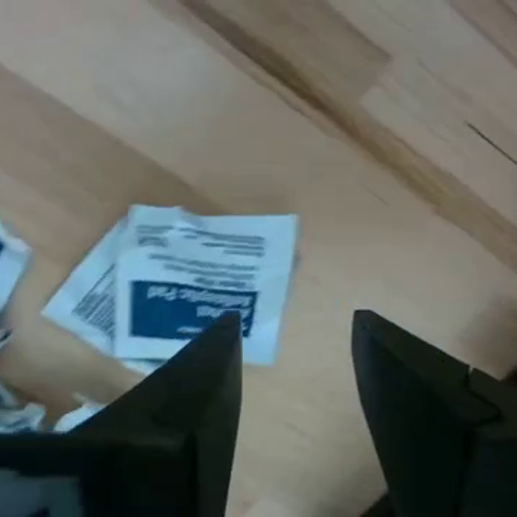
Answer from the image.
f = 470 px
distance, fingertips to the squarish packet at x=187, y=295	4.6 cm.
